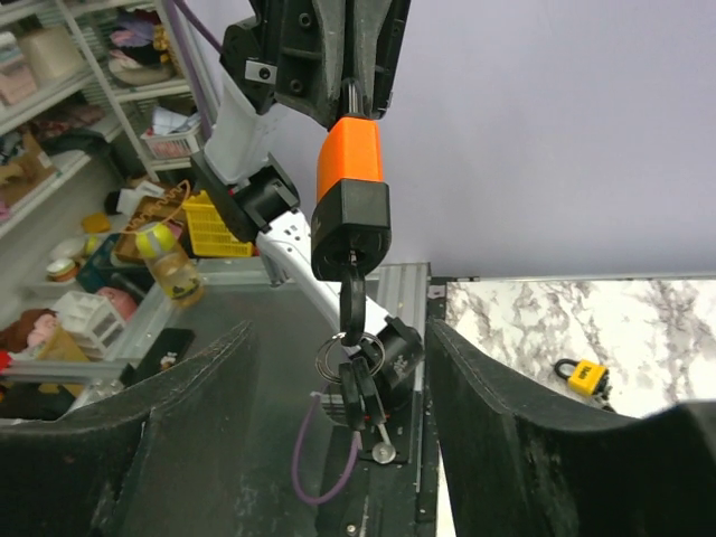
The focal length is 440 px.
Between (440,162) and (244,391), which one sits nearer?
(244,391)

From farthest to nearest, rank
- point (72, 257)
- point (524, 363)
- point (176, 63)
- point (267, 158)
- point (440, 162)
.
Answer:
point (72, 257)
point (176, 63)
point (440, 162)
point (524, 363)
point (267, 158)

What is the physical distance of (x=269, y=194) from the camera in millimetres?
538

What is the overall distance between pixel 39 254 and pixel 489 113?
2.450 meters

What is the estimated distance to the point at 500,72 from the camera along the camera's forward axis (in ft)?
1.946

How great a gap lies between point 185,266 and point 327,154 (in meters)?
0.777

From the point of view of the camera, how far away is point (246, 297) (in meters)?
0.879

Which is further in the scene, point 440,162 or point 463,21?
point 440,162

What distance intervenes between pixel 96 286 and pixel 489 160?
6.740 feet

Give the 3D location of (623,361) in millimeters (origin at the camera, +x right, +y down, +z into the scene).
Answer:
(377, 131, 625)

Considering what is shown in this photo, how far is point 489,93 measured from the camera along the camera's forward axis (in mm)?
615

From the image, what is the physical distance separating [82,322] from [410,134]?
5.542ft

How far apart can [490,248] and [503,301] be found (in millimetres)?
104

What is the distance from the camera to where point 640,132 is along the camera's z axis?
61.8cm

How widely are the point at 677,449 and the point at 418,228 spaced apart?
30.22 inches

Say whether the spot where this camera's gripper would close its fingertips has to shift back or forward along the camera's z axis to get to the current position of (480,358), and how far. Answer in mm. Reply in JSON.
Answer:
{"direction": "back", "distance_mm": 44}

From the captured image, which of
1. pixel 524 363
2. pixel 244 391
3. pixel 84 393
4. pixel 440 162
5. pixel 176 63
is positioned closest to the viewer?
pixel 244 391

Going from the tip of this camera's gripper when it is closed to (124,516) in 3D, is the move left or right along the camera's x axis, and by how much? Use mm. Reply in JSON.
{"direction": "left", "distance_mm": 27}

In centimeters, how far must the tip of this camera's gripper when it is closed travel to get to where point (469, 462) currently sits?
6.8

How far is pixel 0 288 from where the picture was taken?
2038 millimetres

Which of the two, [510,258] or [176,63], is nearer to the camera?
[510,258]

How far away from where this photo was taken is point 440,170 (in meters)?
0.710

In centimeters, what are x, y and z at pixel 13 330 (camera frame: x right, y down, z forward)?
(-135.0, 23.2, 168.8)

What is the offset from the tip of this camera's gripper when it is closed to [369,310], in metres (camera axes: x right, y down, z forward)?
(0.017, 0.031, 0.411)

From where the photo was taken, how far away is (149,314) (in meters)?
0.880

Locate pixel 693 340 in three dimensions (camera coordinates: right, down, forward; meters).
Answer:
(0.482, 0.101, 0.629)

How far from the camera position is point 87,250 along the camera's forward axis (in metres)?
2.284
